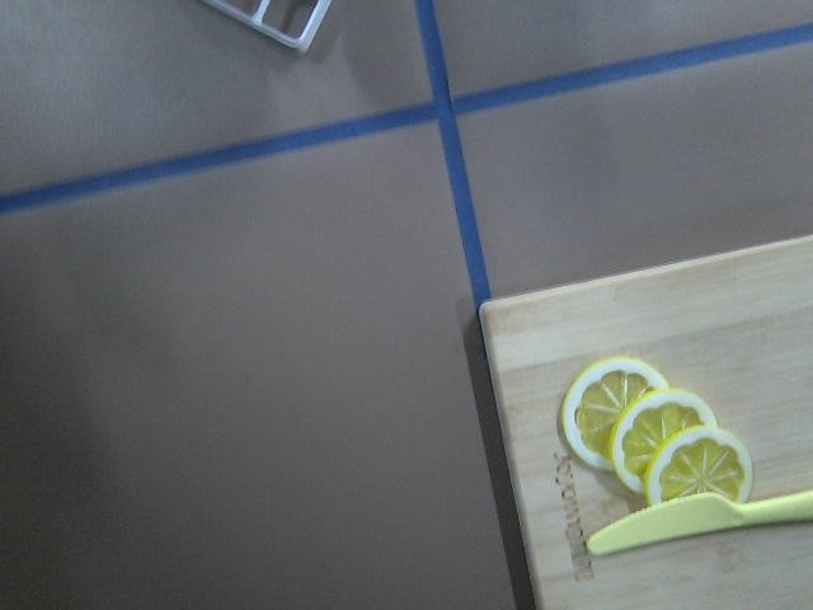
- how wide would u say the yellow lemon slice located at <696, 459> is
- 34mm.
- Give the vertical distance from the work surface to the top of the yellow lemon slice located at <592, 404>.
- 18mm.
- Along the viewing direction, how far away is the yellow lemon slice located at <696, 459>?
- 302mm.
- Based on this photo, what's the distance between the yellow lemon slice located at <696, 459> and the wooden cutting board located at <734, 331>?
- 70mm.
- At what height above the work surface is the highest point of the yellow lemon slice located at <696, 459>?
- 25mm.
